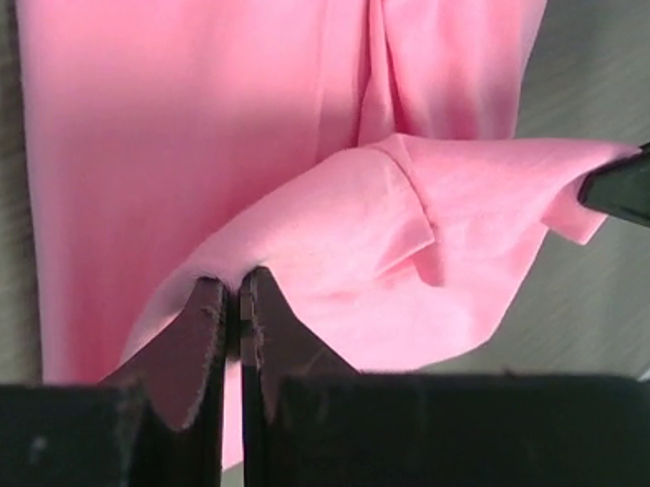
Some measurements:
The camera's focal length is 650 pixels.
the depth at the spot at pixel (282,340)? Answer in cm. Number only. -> 9.8
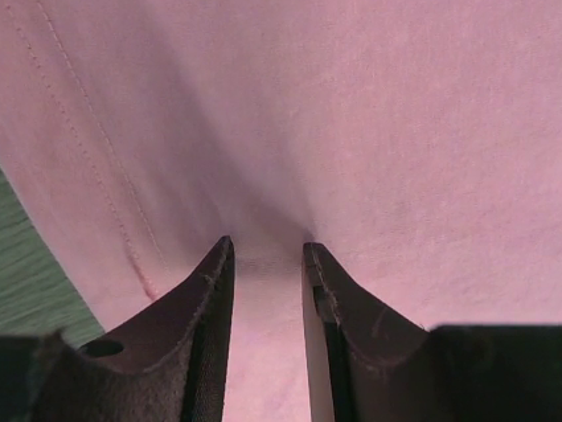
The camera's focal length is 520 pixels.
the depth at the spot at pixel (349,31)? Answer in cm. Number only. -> 12.2
